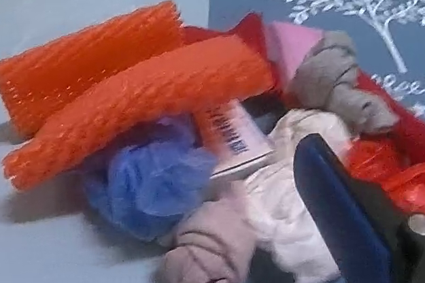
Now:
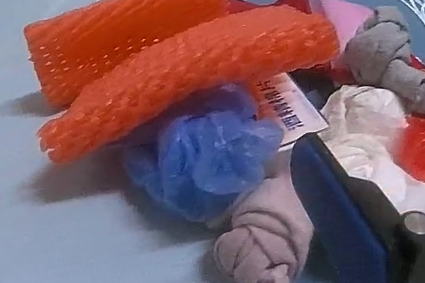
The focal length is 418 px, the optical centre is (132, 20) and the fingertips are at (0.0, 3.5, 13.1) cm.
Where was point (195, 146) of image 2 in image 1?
[138, 174]
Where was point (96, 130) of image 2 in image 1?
[50, 160]
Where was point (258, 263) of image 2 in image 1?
[199, 279]
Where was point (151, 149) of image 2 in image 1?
[103, 175]
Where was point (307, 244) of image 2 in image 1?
[246, 260]
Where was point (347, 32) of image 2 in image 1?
[297, 58]
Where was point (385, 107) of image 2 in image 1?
[329, 130]
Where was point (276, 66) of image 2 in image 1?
[208, 100]
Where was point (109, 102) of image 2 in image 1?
[61, 135]
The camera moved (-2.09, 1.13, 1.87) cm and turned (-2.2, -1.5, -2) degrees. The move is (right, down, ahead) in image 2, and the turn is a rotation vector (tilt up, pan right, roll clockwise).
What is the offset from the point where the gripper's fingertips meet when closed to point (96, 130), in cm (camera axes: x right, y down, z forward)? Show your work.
In image 1: (50, 160)
Lens distortion: too large to triangulate
Depth ≈ 17.7 cm
Right of the camera ≈ -1.6 cm
Down from the camera ≈ 4.8 cm
From the fingertips = (right, down, depth) − fingertips = (-1.6, 4.8, 17.7) − (0.0, 3.5, 13.1) = (-1.6, 1.3, 4.6) cm
Is that point where the fingertips would close? no
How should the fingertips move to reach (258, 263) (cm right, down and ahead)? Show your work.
In image 1: (199, 279)
Lens distortion: too large to triangulate
Depth ≈ 14.2 cm
Right of the camera ≈ 5.1 cm
Down from the camera ≈ 9.8 cm
From the fingertips = (right, down, depth) − fingertips = (5.1, 9.8, 14.2) − (0.0, 3.5, 13.1) = (5.1, 6.3, 1.1) cm
Is that point where the fingertips would close? no
